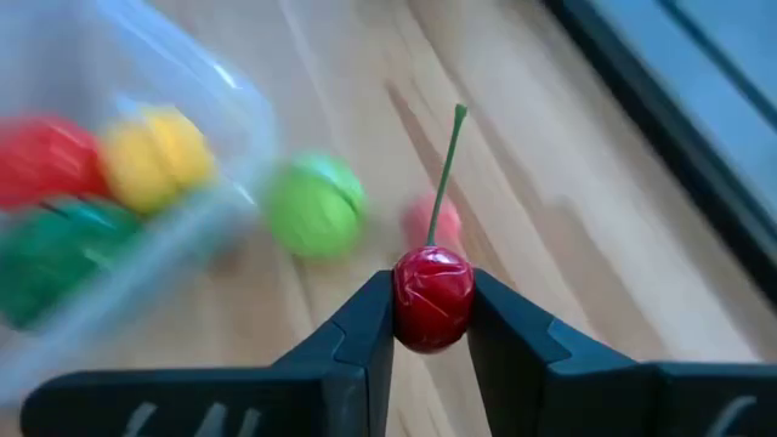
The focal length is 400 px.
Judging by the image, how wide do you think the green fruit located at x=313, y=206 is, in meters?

Around 0.047 m.

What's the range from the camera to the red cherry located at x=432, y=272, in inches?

Around 3.6 in.

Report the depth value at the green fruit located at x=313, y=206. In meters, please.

Around 0.187 m.

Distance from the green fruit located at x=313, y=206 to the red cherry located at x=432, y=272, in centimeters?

Around 10.8 cm.

